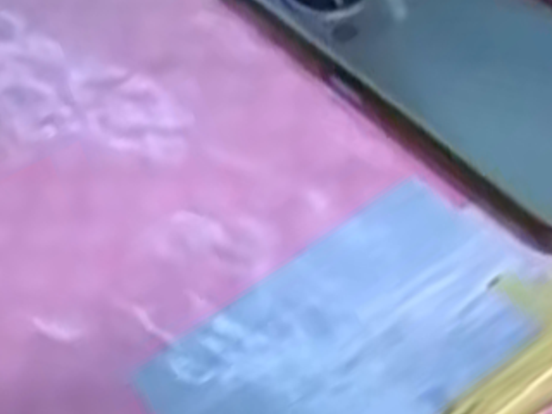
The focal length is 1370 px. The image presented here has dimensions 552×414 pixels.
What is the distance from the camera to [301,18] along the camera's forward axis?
17.97 inches

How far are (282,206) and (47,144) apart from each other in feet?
0.273

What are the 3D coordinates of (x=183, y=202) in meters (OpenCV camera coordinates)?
(-0.028, -0.001, 0.417)

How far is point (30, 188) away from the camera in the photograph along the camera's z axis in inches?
16.78

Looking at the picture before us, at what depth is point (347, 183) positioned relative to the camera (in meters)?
0.413

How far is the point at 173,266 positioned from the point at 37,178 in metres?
0.058

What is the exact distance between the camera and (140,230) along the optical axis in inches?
16.16

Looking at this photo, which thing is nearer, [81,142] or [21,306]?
[21,306]

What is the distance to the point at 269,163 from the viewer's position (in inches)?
16.56

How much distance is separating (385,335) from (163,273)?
0.068 metres

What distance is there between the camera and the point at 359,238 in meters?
0.401

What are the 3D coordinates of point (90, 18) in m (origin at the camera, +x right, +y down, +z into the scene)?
(-0.064, -0.066, 0.475)

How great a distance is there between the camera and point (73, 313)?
39.0 cm

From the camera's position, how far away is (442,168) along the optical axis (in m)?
0.421

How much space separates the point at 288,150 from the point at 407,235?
4.8 centimetres

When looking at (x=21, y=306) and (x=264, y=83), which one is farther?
(x=264, y=83)

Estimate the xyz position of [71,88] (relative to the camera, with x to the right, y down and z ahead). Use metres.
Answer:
(-0.068, -0.039, 0.452)

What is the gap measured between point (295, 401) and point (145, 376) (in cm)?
4.2

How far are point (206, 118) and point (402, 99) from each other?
6.3 centimetres

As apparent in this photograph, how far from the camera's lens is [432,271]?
394 millimetres
